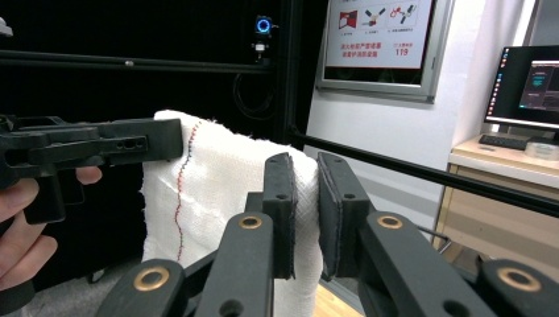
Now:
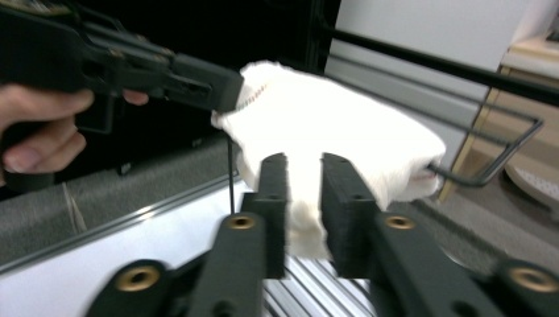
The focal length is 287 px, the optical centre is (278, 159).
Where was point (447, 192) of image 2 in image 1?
hidden
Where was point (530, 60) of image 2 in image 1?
[470, 159]
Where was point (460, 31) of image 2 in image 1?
[411, 136]
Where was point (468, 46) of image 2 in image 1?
[420, 148]
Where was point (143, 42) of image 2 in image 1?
moved
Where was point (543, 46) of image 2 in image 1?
[478, 148]
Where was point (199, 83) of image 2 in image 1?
moved
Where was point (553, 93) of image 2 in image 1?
[492, 189]
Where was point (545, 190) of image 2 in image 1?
hidden
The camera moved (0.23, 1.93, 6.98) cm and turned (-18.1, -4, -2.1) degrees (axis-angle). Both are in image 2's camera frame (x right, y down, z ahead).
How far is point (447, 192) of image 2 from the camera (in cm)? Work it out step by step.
In image 1: hidden, so can't triangulate
Depth ≈ 135.6 cm
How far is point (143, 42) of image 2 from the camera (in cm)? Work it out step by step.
In image 1: it moved, so can't triangulate
Depth ≈ 16.8 cm
